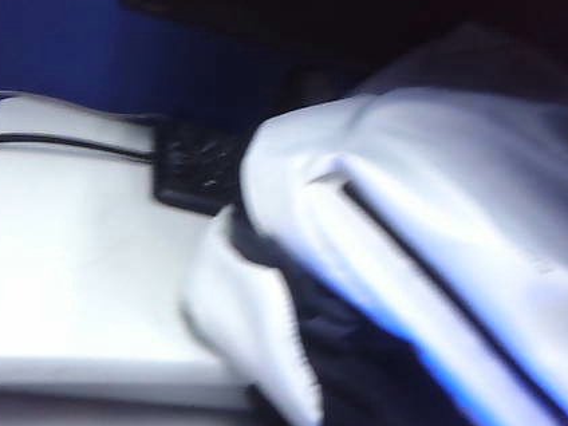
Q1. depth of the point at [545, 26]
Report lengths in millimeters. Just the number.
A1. 624

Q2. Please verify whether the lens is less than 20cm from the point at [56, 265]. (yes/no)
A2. no

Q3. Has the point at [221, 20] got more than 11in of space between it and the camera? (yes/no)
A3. yes

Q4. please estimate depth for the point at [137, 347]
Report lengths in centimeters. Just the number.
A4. 31.4

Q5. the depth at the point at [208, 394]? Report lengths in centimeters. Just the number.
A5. 33.2

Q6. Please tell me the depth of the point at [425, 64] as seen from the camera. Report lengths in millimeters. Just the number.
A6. 553

